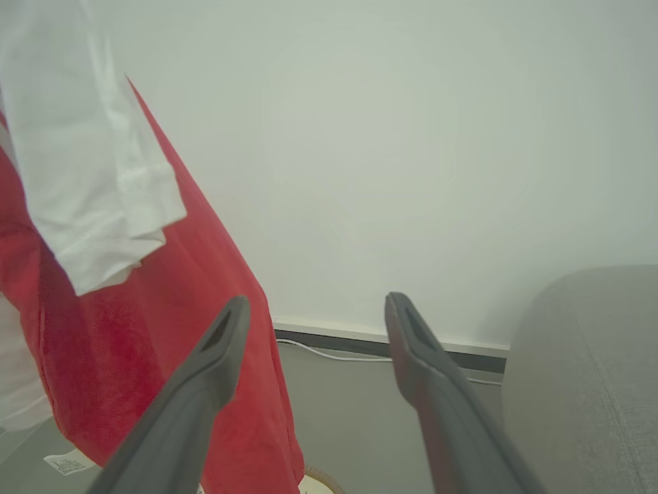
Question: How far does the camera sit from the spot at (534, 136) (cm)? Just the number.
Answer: 53.4

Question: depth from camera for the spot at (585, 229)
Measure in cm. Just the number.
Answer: 57.2

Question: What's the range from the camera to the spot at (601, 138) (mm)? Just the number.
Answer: 508

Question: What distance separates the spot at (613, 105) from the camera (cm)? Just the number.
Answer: 48.5

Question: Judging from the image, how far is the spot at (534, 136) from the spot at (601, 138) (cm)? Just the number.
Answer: 8.9

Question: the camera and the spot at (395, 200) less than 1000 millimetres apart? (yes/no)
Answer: yes

